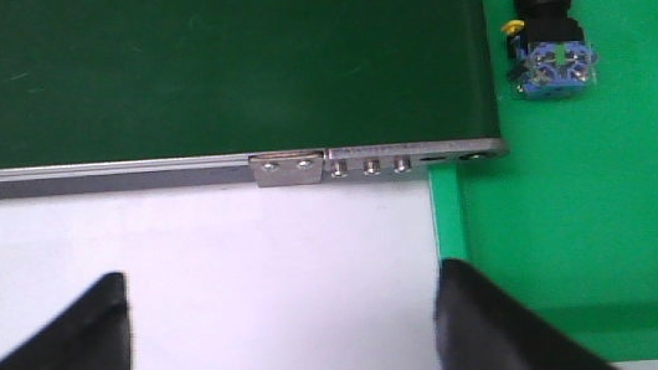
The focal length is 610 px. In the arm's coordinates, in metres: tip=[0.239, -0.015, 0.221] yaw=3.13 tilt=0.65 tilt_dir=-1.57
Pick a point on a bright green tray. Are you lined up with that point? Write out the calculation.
Bright green tray: at (570, 219)
Going straight down, the gripper lands at: (297, 321)
Error right in the picture: about 0.144 m
Error up in the picture: about 0.050 m
Picture right, in the arm's axes = (cos(yaw), sin(yaw)) = (cos(3.13), sin(3.13)) = (-1.000, 0.012)
Picture up, in the arm's axes = (-sin(yaw), cos(yaw)) = (-0.012, -1.000)
Move = error right * picture right + error up * picture up = 0.144 * (-1.000, 0.012) + 0.050 * (-0.012, -1.000) = (-0.145, -0.048) m
Goal = tip + move = (0.239, -0.015) + (-0.145, -0.048) = (0.094, -0.063) m
Distance to move = sqrt((-0.145)^2 + (-0.048)^2) = 0.153 m
Lined up (within 0.02 m)? 0.153 >= 0.02, so no
